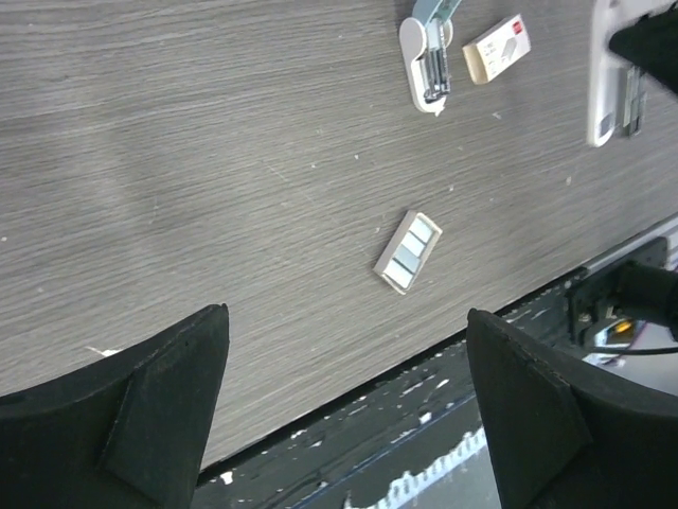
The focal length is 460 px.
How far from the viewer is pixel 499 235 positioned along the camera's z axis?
41.1cm

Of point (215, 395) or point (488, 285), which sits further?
point (488, 285)

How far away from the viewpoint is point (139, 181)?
0.835 feet

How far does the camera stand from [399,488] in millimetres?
400

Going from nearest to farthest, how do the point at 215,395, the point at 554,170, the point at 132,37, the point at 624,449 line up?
the point at 624,449
the point at 215,395
the point at 132,37
the point at 554,170

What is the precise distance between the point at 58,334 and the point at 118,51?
152mm

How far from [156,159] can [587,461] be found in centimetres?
24.8

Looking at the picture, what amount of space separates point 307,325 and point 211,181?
0.12 metres

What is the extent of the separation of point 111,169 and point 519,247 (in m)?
0.35

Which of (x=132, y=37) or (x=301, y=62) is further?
(x=301, y=62)

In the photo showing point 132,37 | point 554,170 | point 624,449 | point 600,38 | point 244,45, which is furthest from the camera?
point 554,170

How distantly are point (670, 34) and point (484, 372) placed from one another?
264 millimetres

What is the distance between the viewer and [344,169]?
31.8 centimetres

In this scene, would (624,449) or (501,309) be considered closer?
(624,449)

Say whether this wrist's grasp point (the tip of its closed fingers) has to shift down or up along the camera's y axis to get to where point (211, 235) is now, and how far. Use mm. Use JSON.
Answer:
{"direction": "up", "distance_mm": 30}

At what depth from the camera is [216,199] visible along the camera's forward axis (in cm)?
27.7

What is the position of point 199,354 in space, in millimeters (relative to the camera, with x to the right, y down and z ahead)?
(-36, 26, 120)

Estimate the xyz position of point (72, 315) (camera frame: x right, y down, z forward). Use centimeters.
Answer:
(-14.4, 3.3, 25.0)

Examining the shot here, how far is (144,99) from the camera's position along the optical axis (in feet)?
0.81

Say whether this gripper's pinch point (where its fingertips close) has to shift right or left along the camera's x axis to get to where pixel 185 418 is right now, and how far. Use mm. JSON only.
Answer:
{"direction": "left", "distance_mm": 39}

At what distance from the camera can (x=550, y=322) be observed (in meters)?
0.48

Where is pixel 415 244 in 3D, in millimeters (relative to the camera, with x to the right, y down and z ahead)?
(59, -8, 348)

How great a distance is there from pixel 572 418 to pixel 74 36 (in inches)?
10.42

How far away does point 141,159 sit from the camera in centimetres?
25.3

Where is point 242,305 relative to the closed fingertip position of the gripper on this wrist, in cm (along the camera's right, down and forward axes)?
(-6.5, 1.4, 14.9)

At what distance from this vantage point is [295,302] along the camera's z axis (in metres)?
0.32

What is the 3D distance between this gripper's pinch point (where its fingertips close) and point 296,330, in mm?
179
